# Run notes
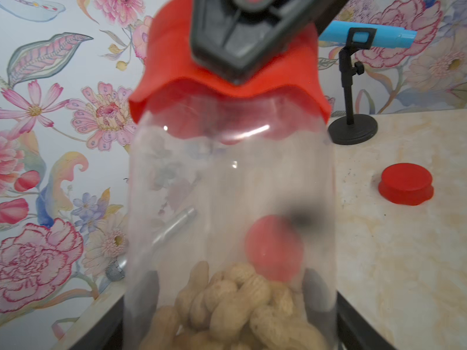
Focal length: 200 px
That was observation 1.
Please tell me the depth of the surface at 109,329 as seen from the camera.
0.062 meters
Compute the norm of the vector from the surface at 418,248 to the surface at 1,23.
0.722 meters
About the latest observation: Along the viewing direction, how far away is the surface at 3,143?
0.329 meters
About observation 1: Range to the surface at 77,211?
0.414 meters
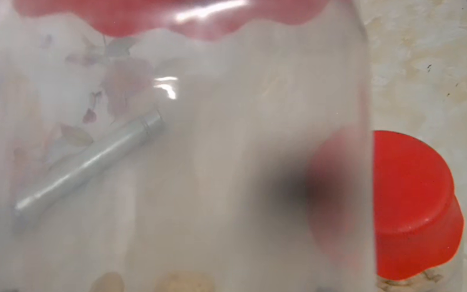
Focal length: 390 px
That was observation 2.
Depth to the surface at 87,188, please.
0.061 meters
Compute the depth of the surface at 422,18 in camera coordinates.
0.518 meters
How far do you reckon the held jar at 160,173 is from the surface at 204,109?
0.014 meters
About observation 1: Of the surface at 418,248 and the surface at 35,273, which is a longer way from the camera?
the surface at 35,273
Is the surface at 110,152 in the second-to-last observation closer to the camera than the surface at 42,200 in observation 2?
no
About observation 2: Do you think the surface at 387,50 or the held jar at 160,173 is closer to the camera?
the held jar at 160,173
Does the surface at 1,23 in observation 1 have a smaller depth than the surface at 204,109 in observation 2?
no
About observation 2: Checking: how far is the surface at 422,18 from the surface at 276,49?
0.512 meters
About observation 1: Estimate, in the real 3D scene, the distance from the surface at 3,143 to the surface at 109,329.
0.452 meters
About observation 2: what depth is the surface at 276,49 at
0.075 meters
